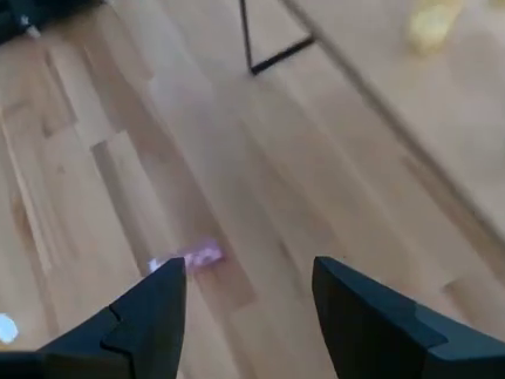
> How far is the white cap at (x=2, y=325) displaced vertically from the end effector's aim, in the end effector frame?
Go 17.2cm down.
> What advance is still needed to bring the fingertips level with the white cap at (x=2, y=325)?
Still 19.5cm.
> how far left-right is the white cap at (x=2, y=325) relative to the hand
My estimate is 21.4cm to the left.
